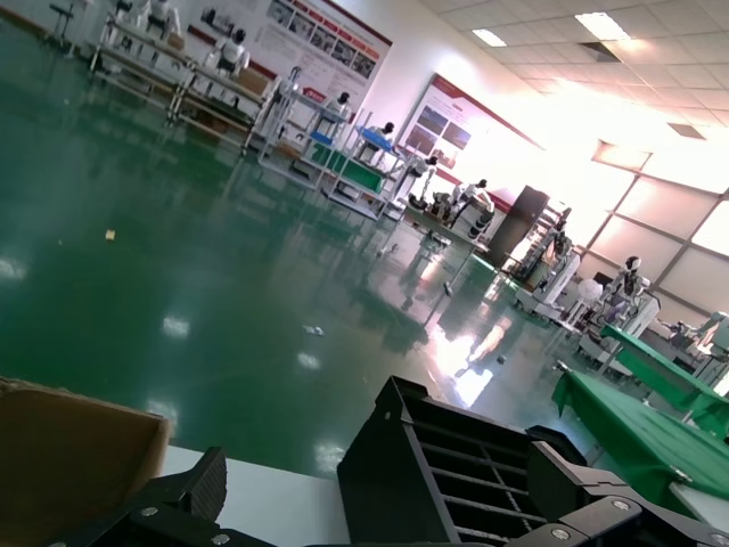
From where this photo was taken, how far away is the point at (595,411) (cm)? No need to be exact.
Approximately 169 centimetres
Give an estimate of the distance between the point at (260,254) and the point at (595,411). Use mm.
Approximately 2584 millimetres
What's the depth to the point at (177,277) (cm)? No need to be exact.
Approximately 260 centimetres
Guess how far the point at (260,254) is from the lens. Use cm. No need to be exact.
Approximately 353 centimetres
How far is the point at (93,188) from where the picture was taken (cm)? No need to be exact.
Approximately 307 centimetres
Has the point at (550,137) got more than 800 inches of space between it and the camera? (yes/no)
No
